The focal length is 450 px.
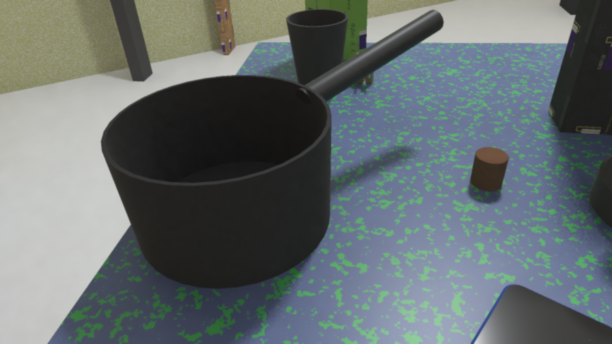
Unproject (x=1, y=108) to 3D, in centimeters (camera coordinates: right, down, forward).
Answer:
(-147.4, -30.6, 217.5)

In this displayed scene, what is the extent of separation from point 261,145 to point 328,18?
0.769ft

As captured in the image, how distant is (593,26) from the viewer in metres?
0.417

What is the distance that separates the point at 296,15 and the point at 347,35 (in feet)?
0.380

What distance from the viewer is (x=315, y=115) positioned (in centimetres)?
37.9

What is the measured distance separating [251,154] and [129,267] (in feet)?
0.528

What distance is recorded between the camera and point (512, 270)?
1.074 feet

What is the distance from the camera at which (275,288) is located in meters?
0.324

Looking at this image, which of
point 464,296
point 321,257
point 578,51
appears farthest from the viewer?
point 578,51

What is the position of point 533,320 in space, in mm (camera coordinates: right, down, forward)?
(143, 93, 282)

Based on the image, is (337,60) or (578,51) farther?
(337,60)

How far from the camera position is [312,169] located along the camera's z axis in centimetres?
30.8

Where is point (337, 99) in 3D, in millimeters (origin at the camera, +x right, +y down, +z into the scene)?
(40, -92, 573)

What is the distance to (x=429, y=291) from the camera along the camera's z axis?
0.315 m

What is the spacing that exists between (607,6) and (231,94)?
1.150ft

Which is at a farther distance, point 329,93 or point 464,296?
point 329,93

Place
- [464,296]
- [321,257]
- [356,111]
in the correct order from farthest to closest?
[356,111] > [321,257] > [464,296]

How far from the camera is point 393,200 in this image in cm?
40.1

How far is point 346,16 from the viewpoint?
549 mm

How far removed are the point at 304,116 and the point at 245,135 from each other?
7.5cm

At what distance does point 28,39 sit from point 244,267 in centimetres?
248.0

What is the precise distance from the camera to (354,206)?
0.396m

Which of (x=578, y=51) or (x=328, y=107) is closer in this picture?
(x=328, y=107)
